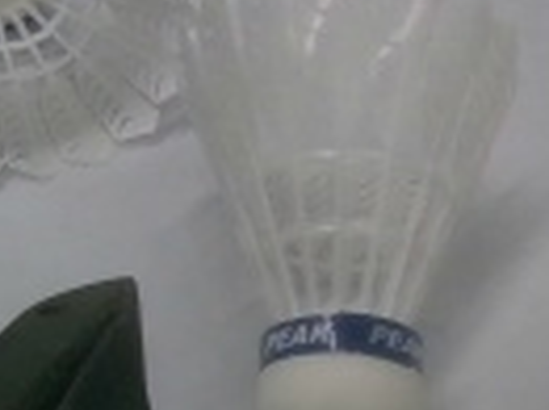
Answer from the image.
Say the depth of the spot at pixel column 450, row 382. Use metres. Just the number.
0.155

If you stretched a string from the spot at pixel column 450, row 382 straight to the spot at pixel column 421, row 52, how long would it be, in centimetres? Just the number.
5.7

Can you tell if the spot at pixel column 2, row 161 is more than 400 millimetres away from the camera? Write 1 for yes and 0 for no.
0

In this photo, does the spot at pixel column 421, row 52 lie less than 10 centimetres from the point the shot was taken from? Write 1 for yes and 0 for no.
0

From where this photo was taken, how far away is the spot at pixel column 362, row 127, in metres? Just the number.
0.143

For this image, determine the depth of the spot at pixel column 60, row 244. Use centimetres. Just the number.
18.3

